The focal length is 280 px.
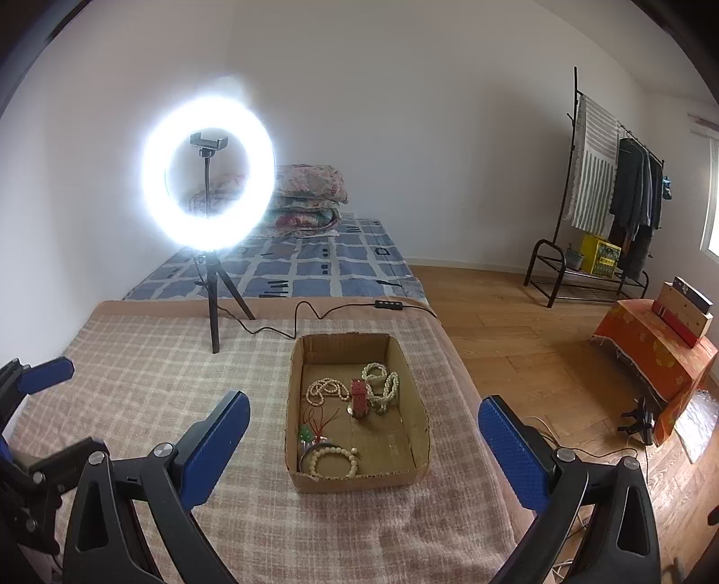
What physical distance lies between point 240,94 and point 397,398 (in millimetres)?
1820

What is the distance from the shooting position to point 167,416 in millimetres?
346

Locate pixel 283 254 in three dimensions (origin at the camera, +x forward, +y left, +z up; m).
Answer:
(1.027, 0.303, 0.226)

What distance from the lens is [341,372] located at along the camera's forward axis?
47.8cm

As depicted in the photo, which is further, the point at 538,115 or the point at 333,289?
the point at 538,115

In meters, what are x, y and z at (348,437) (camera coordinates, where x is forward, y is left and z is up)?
(0.362, 0.018, -0.176)

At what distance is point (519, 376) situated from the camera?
956 millimetres

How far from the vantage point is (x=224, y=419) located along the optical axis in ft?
0.276

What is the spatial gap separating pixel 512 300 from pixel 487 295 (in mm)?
174

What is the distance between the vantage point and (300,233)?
1.214 meters

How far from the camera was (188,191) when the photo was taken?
1.077 m

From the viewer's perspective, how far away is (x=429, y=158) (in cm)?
149.3

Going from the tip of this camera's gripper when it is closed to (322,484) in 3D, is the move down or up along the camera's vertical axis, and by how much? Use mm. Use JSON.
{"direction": "down", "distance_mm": 157}

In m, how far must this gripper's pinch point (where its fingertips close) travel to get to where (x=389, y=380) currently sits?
0.333

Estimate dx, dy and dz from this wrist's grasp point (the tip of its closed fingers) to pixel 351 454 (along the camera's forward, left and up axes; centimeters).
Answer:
(19.8, 1.4, -14.9)

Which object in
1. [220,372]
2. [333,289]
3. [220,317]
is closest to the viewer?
[220,372]

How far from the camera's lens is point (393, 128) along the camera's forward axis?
138.4 centimetres

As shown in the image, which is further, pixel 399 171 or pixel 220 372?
pixel 399 171

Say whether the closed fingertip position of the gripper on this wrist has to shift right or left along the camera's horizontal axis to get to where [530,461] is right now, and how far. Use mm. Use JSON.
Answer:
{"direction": "right", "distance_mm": 49}

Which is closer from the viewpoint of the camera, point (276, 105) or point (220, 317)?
point (220, 317)

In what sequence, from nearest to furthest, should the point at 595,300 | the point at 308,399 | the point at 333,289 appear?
1. the point at 308,399
2. the point at 333,289
3. the point at 595,300

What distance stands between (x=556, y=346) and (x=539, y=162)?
1.328 m

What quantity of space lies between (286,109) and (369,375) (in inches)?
62.90

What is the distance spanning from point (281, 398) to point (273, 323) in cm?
22.2

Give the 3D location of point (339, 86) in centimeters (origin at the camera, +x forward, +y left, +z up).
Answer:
(122.1, 13.2, 132.6)

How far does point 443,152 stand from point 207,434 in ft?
6.006

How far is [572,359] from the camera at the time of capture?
3.438 feet
